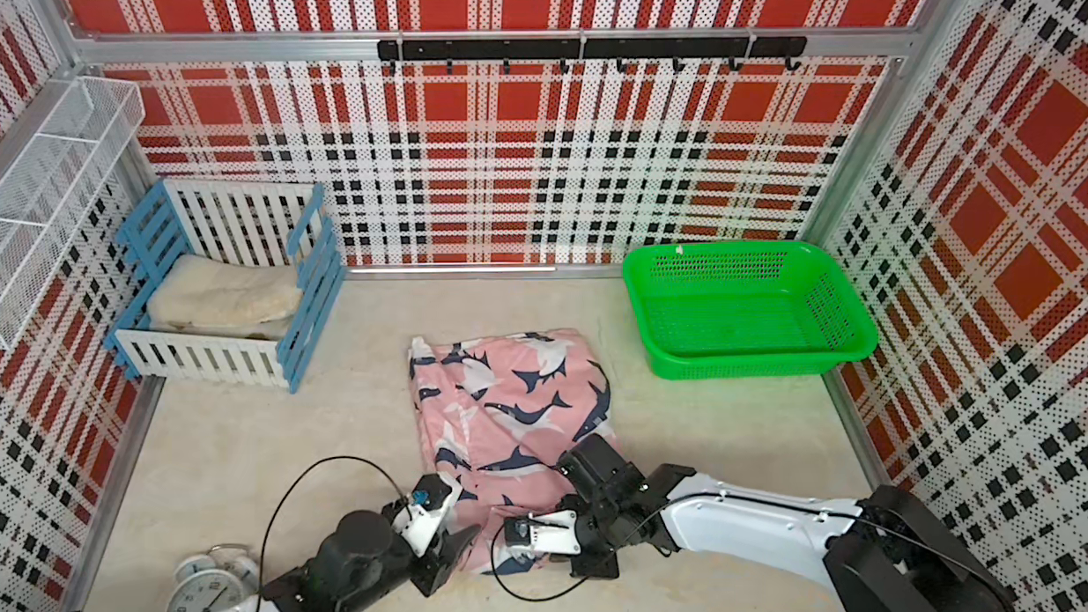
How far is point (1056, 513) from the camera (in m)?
0.731
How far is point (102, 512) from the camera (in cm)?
98.0
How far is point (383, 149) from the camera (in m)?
1.090
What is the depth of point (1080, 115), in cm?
69.6
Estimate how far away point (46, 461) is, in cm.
87.6
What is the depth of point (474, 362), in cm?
109.6
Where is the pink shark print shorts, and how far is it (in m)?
(498, 416), 1.032 m
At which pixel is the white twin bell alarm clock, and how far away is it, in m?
(213, 582), 0.832 m
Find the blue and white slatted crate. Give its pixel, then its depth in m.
(226, 278), 1.175 m
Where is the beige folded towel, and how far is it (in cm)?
(194, 292), 114.0 cm
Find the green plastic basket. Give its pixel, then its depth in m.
(722, 311), 1.183 m
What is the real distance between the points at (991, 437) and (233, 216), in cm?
117.7
